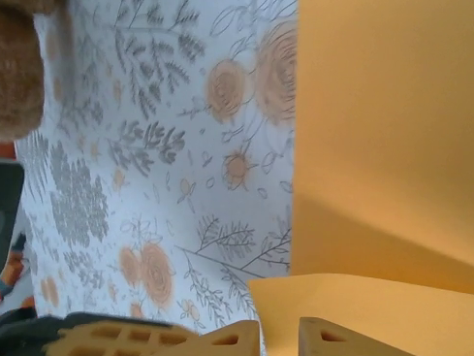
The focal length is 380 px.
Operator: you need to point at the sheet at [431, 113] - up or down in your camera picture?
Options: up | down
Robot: up
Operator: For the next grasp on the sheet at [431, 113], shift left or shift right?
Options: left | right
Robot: right
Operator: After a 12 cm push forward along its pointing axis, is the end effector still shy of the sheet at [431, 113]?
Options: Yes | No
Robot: No
